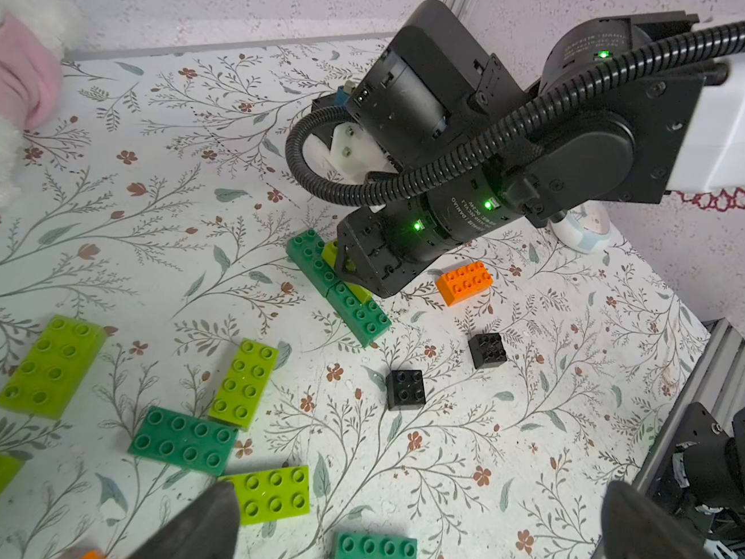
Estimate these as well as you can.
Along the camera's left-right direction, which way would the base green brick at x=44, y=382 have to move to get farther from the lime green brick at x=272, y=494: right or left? left
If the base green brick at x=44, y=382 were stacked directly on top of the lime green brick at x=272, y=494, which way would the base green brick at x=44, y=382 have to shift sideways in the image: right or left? right
